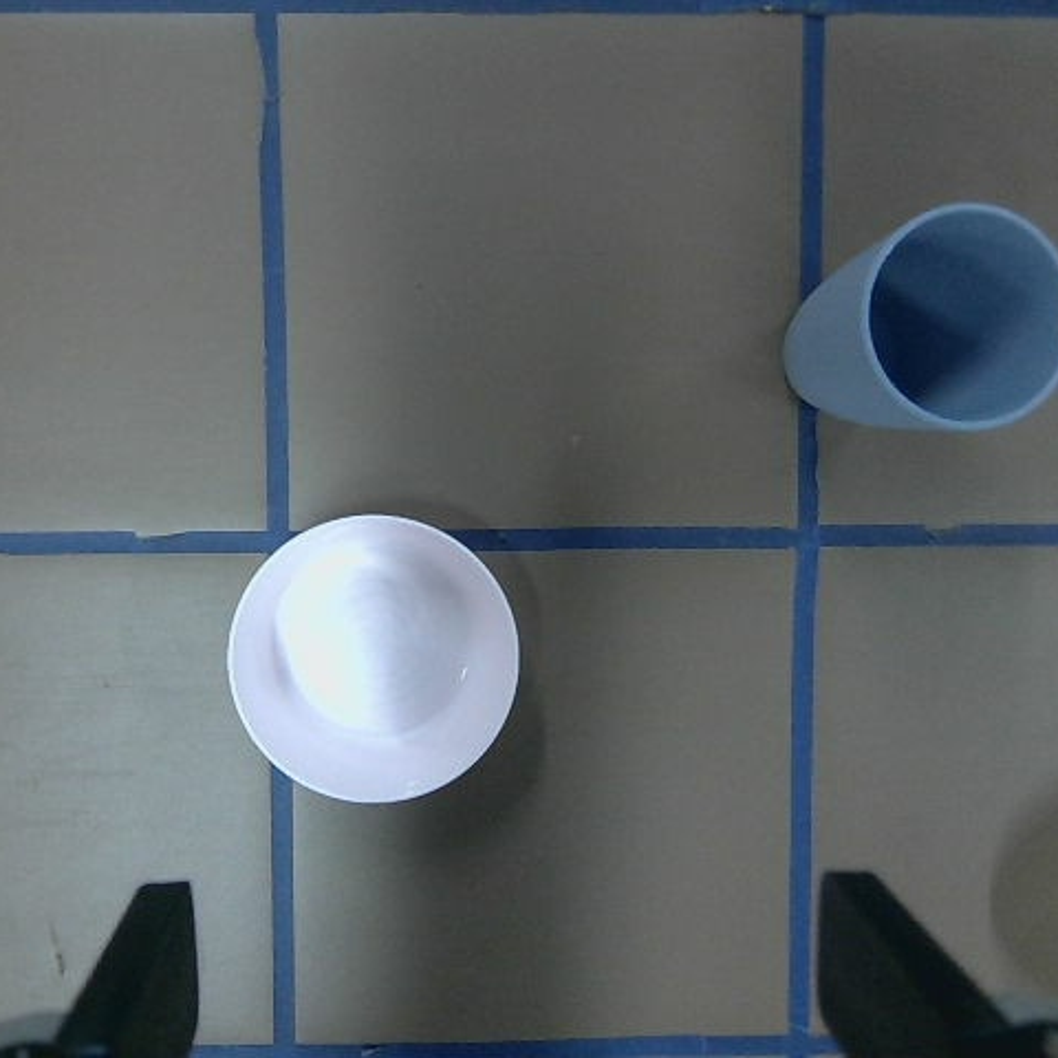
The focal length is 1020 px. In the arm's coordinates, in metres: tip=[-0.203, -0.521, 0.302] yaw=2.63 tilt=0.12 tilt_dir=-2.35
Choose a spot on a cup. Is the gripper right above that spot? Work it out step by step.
Cup: pixel (946, 329)
Going straight down, the gripper lands at: (433, 659)
Gap right in the image ≈ 0.215 m
Gap up in the image ≈ 0.138 m
Image right, in the arm's axes = (cos(yaw), sin(yaw)) = (cos(2.63), sin(2.63)) = (-0.872, 0.490)
Image up, in the arm's axes = (-sin(yaw), cos(yaw)) = (-0.490, -0.872)
Move = gap right × image right + gap up × image up = 0.215 × (-0.872, 0.490) + 0.138 × (-0.490, -0.872) = (-0.255, -0.015) m
New position = tip + move = (-0.203, -0.521) + (-0.255, -0.015) = (-0.458, -0.536) m
Length of the move = √((-0.255)² + (-0.015)²) = 0.255 m
Lined up (within 0.02 m)? 0.255 ≥ 0.02, so no
